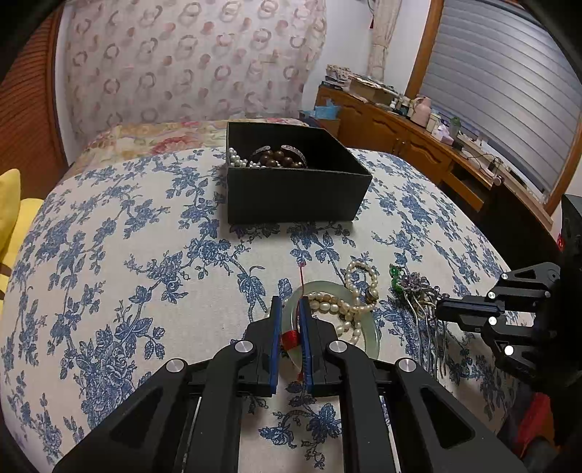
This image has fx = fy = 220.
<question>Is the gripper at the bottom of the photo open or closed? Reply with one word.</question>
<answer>Open</answer>
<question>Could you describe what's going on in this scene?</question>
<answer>A black gripper reaches over a surface covered in blue and white floral fabric, where beaded jewellery lies around a round greyish-green dish. A black box with more jewellery in it sits further back, and another black gripper comes in from the right. Behind them are a bed with a patterned headboard, a wooden cabinet and a window with blinds.</answer>
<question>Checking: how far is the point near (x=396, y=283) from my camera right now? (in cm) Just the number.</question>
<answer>18.2</answer>
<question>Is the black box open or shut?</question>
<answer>The black box is open at the top.</answer>
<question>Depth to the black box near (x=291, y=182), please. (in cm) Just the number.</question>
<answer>17.5</answer>
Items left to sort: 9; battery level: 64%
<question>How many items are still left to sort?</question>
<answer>There are 9 items left to sort.</answer>
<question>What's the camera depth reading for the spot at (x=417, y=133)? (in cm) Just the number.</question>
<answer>114.8</answer>
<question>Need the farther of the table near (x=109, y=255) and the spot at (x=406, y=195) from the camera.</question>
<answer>spot at (x=406, y=195)</answer>
